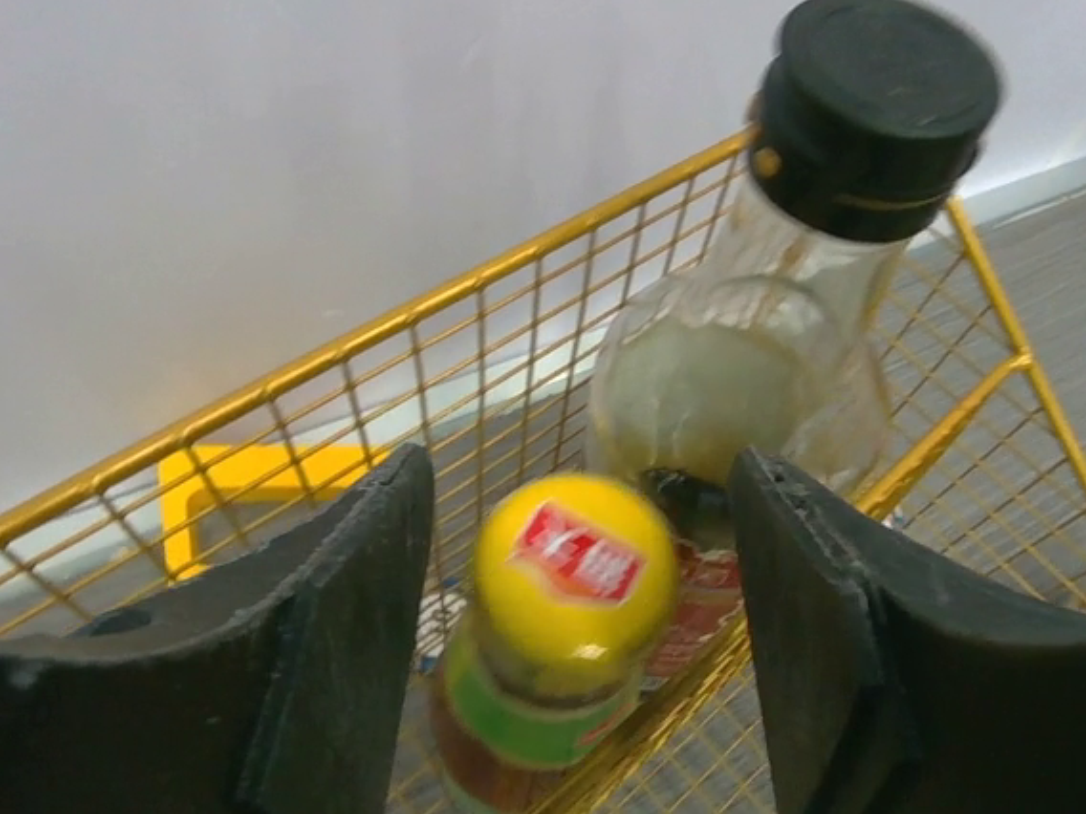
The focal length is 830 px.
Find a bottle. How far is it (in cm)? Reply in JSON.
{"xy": [738, 367], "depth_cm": 14.9}
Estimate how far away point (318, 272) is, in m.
0.316
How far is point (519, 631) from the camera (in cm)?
12.0
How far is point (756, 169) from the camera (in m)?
0.115
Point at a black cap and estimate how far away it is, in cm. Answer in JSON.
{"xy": [878, 96], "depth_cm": 10.2}
